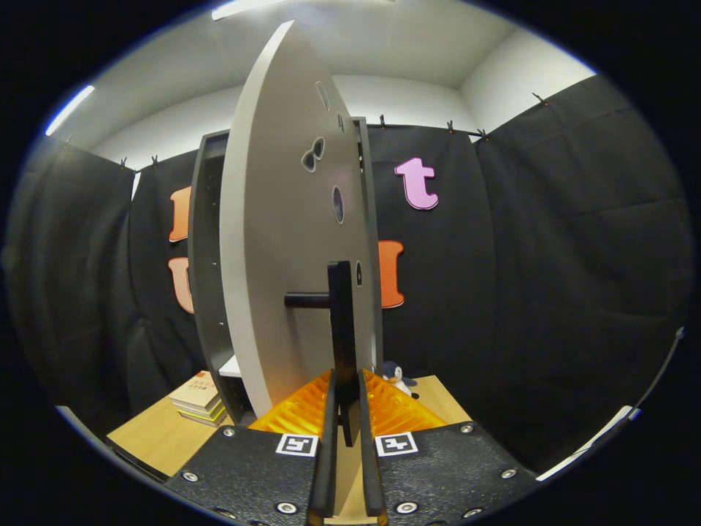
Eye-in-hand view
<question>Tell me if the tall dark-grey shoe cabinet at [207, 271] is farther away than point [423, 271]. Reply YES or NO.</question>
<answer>NO</answer>
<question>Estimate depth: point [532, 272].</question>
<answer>81.3 cm</answer>
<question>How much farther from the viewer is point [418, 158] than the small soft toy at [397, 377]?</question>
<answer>32.7 cm</answer>
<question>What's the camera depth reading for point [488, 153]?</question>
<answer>96.3 cm</answer>
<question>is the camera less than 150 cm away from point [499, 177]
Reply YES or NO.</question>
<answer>YES</answer>
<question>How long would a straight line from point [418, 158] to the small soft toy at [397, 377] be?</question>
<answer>102.5 cm</answer>
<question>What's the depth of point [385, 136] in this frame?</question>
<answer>98.4 cm</answer>
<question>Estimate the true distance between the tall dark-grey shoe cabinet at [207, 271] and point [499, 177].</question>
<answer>123.9 cm</answer>
